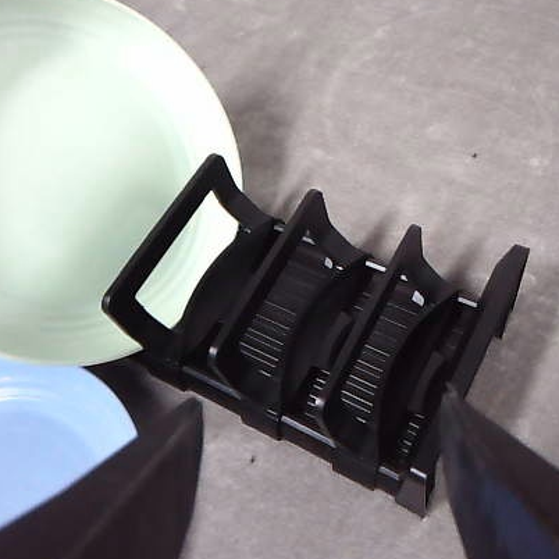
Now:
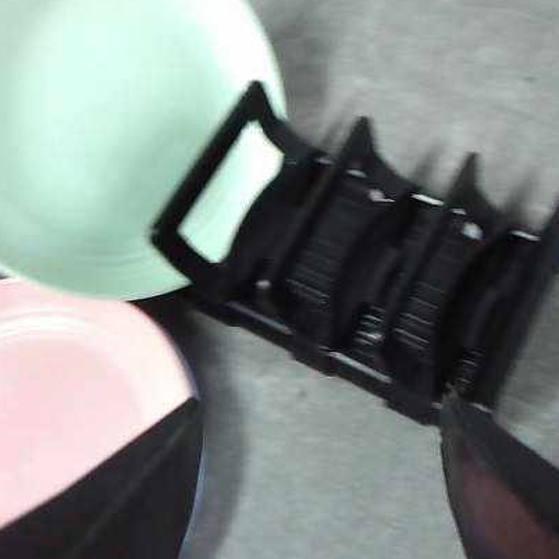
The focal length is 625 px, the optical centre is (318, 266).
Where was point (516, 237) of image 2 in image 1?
[460, 303]
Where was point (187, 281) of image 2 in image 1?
[140, 346]
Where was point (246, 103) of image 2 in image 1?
[207, 174]
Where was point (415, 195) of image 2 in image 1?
[365, 262]
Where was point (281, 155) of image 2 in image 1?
[237, 223]
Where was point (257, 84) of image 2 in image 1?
[217, 156]
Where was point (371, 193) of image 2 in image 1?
[325, 261]
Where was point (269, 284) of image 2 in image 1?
[221, 348]
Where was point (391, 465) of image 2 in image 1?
[338, 530]
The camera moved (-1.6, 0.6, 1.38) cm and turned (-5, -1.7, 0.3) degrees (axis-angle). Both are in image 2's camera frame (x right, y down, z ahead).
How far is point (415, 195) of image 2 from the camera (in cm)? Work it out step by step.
Match in image 1: (365, 262)
Lens distortion: small
With the camera's turn undone = (365, 262) rotated by (5, 1.7, -0.3) degrees = (384, 207)
Disparity in x = 384 - 415 = -31 px
Pixels from centre = 384 - 318 = 66 px
Depth = (focal length * move right - pixels from centre * move ahead) / disparity = (625 * (-1.6) - 66 * 1.38) / (-31) = (-1000 - 91.08) / (-31) = -1091.08 / (-31) = 35.2 cm
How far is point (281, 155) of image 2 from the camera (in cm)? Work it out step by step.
Match in image 1: (237, 223)
Lens distortion: small
With the camera's turn undone = (237, 223) rotated by (5, 1.7, -0.3) degrees = (255, 168)
Disparity in x = 255 - 281 = -26 px
Pixels from centre = 255 - 318 = -63 px
Depth = (focal length * move right - pixels from centre * move ahead) / disparity = (625 * (-1.6) - (-63) * 1.38) / (-26) = (-1000 - (-86.94)) / (-26) = -913.06 / (-26) = 35.1 cm
